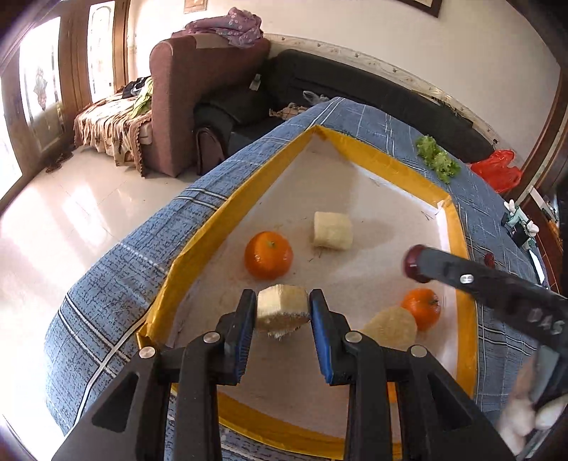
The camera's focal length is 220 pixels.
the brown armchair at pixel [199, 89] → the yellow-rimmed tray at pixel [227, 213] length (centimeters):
124.5
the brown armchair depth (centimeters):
96.7
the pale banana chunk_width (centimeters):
2.6
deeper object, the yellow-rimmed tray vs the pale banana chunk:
yellow-rimmed tray
